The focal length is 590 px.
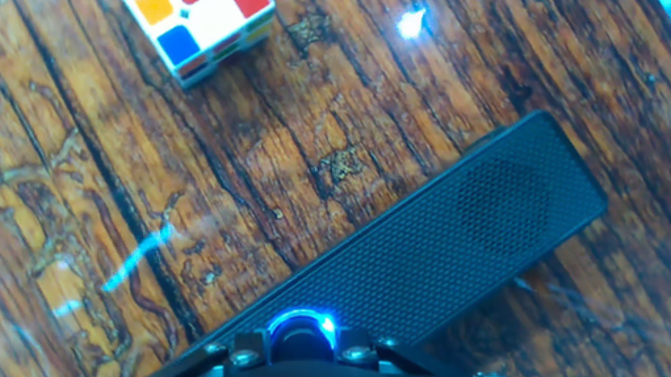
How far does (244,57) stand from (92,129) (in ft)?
0.295

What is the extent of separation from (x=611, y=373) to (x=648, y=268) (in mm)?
65

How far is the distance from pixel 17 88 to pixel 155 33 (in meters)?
0.099

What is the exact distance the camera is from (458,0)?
1.110 feet

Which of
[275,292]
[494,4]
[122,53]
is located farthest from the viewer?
[494,4]

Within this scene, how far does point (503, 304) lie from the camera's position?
0.345m

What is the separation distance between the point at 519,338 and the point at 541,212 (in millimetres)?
99

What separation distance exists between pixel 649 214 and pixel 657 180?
21mm

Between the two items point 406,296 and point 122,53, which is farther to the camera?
point 122,53

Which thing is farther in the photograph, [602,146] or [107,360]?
[602,146]

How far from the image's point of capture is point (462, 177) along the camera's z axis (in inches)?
11.14

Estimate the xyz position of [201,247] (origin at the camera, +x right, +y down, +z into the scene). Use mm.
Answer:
(-73, 32, 321)

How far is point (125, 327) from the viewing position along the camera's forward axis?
12.41 inches

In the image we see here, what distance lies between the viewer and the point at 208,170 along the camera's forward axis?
12.61 inches

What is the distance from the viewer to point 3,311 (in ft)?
1.005

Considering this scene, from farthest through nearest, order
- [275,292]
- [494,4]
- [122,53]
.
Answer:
[494,4] > [122,53] > [275,292]

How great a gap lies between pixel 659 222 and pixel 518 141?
134 millimetres

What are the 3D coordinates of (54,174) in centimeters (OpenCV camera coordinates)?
(-14.8, -0.8, 30.8)

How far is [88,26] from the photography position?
30.8 centimetres

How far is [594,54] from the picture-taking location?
0.352 m

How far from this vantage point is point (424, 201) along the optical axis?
280 millimetres

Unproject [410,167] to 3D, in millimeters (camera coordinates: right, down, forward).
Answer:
(42, -12, 336)

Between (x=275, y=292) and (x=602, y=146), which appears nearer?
(x=275, y=292)
